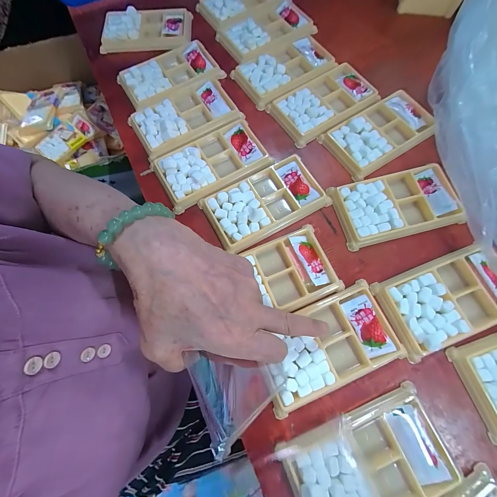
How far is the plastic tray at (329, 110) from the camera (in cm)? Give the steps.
Endpoints: (282, 128), (364, 77)
Actual size ≈ 12.9 cm
Size in pixels = √((364 - 282)² + (128 - 77)²) = 97 px
Focal length ≈ 240 px
Distance from the camera = focal length × actual size / size in pixels = 240 × 12.9 / 97 = 31.9 cm
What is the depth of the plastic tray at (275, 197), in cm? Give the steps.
Endpoints: (213, 229), (313, 177)
Actual size ≈ 13.1 cm
Size in pixels = √((313 - 213)² + (229 - 177)²) = 113 px
Distance from the camera = focal length × actual size / size in pixels = 240 × 13.1 / 113 = 27.8 cm
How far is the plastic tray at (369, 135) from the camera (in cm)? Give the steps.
Endpoints: (337, 160), (422, 107)
Actual size ≈ 12.8 cm
Size in pixels = √((422 - 337)² + (160 - 107)²) = 100 px
Distance from the camera = focal length × actual size / size in pixels = 240 × 12.8 / 100 = 30.7 cm
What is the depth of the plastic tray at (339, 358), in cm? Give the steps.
Endpoints: (273, 410), (403, 345)
Actual size ≈ 14.0 cm
Size in pixels = √((403 - 273)² + (410 - 345)²) = 145 px
Distance from the camera = focal length × actual size / size in pixels = 240 × 14.0 / 145 = 23.2 cm
